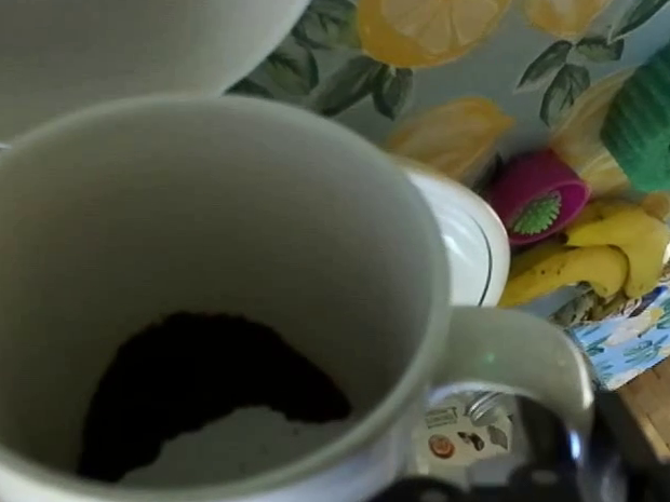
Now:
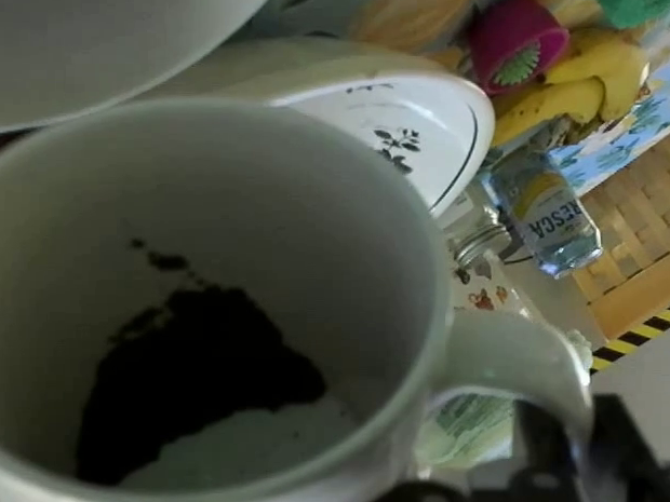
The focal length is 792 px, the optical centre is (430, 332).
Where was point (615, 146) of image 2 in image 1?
[643, 340]
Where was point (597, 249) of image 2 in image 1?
hidden
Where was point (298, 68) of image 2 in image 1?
hidden
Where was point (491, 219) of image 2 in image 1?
hidden
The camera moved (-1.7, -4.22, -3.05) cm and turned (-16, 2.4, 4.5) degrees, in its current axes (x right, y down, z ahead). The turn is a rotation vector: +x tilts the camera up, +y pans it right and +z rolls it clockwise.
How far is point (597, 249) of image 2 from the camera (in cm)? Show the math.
Same point in image 1: hidden, so can't triangulate
Depth ≈ 65.2 cm
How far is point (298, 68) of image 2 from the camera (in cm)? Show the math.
Same point in image 1: hidden, so can't triangulate
Depth ≈ 27.7 cm
